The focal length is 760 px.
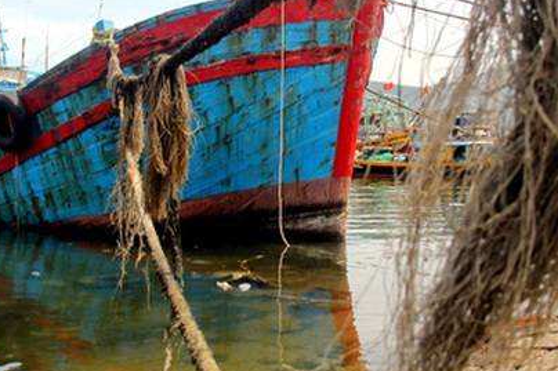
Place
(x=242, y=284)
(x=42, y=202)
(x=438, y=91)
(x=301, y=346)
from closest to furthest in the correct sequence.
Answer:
(x=438, y=91) → (x=301, y=346) → (x=242, y=284) → (x=42, y=202)

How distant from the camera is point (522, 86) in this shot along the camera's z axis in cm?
166

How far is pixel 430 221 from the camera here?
6.58ft

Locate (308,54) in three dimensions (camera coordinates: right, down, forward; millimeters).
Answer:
(447, -1977, 11439)

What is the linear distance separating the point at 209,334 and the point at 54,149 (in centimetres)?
679

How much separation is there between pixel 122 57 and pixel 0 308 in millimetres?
4724

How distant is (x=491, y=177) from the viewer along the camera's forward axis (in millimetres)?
1783

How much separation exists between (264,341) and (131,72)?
609 cm

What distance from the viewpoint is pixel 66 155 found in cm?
1251

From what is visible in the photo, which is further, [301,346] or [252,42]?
[252,42]

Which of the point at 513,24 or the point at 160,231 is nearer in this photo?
the point at 513,24

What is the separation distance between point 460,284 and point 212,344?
5.01 metres

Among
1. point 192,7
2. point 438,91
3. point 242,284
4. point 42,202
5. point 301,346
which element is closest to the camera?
point 438,91

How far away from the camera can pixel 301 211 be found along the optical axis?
40.6 ft

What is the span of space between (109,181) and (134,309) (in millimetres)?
4681

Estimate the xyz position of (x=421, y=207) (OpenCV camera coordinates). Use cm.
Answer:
(36, 5, 192)

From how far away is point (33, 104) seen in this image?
12745mm

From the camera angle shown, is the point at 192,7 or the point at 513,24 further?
the point at 192,7

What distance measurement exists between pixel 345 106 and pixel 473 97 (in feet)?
33.8

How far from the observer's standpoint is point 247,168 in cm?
1186

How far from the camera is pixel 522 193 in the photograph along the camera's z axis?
1.65 meters

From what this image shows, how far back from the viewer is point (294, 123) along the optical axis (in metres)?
11.7

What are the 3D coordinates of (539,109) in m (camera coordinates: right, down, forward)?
(0.52, -0.15, 1.53)
